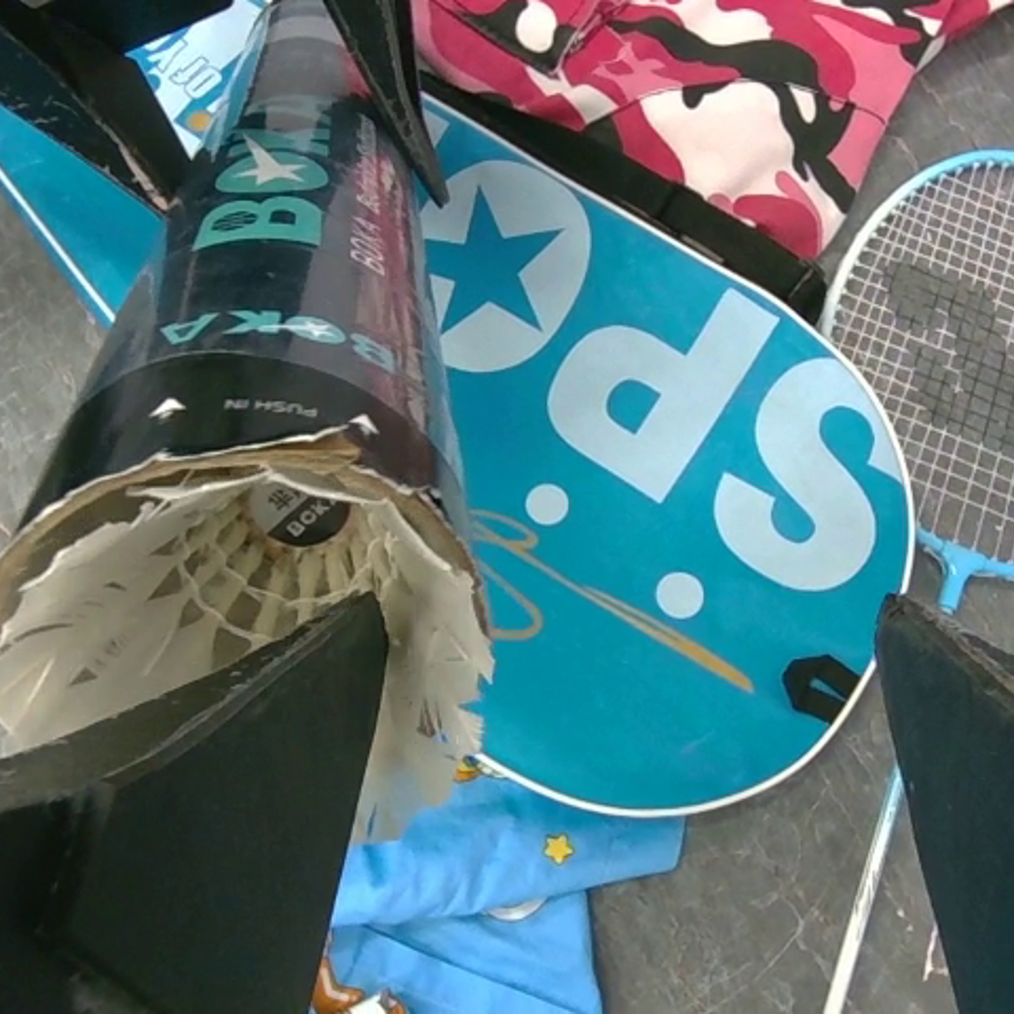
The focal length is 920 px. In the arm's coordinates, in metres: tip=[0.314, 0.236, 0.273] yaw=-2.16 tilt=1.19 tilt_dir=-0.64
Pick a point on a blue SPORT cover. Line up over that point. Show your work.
Blue SPORT cover: pixel (677, 465)
Going straight down, the gripper lands at: (557, 719)
Gap right in the picture ≈ 0.050 m
Gap up in the picture ≈ 0.113 m
Picture right, in the arm's axes = (cos(yaw), sin(yaw)) = (cos(-2.16), sin(-2.16)) = (-0.556, -0.831)
Picture up, in the arm's axes = (-sin(yaw), cos(yaw)) = (0.831, -0.556)
Move = gap right × picture right + gap up × picture up = 0.050 × (-0.556, -0.831) + 0.113 × (0.831, -0.556) = (0.066, -0.104) m
New position = tip + move = (0.314, 0.236) + (0.066, -0.104) = (0.380, 0.132) m
Length of the move = √(0.066² + (-0.104)²) = 0.123 m
Lined up to begin with (within 0.02 m)? 0.123 ≥ 0.02, so no
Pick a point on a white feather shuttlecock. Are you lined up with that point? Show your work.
White feather shuttlecock: pixel (224, 603)
Going straight down, the gripper lands at: (557, 719)
Gap right in the picture ≈ -0.064 m
Gap up in the picture ≈ -0.001 m
Picture right, in the arm's axes = (cos(yaw), sin(yaw)) = (cos(-2.16), sin(-2.16)) = (-0.556, -0.831)
Picture up, in the arm's axes = (-sin(yaw), cos(yaw)) = (0.831, -0.556)
Move = gap right × picture right + gap up × picture up = -0.064 × (-0.556, -0.831) + (-0.001) × (0.831, -0.556) = (0.035, 0.054) m
New position = tip + move = (0.314, 0.236) + (0.035, 0.054) = (0.349, 0.290) m
Length of the move = √(0.035² + 0.054²) = 0.064 m
Lined up (within 0.02 m)? 0.064 ≥ 0.02, so no
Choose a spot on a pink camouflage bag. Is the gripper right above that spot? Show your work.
Pink camouflage bag: pixel (677, 85)
Going straight down, the gripper lands at: (557, 719)
Gap right in the picture ≈ 0.048 m
Gap up in the picture ≈ 0.303 m
Picture right, in the arm's axes = (cos(yaw), sin(yaw)) = (cos(-2.16), sin(-2.16)) = (-0.556, -0.831)
Picture up, in the arm's axes = (-sin(yaw), cos(yaw)) = (0.831, -0.556)
Move = gap right × picture right + gap up × picture up = 0.048 × (-0.556, -0.831) + 0.303 × (0.831, -0.556) = (0.225, -0.208) m
New position = tip + move = (0.314, 0.236) + (0.225, -0.208) = (0.539, 0.028) m
Length of the move = √(0.225² + (-0.208)²) = 0.306 m
Lined up (within 0.02 m)? 0.306 ≥ 0.02, so no
